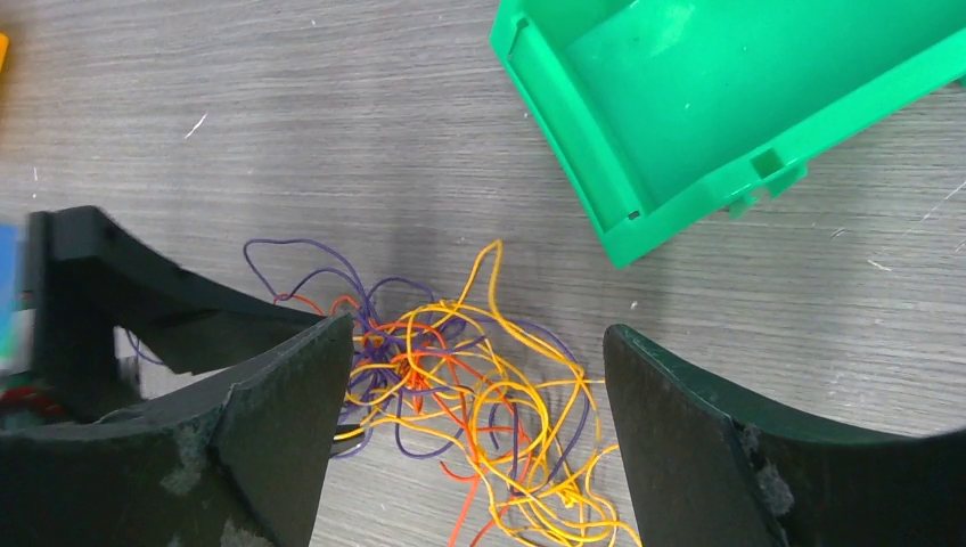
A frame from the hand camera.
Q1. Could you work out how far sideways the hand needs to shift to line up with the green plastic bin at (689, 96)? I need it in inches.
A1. 3.7 right

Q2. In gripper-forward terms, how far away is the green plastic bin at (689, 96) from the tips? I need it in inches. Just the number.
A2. 4.7

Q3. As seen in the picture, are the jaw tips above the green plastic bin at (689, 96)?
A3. no

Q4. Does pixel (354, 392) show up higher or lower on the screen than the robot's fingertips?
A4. lower

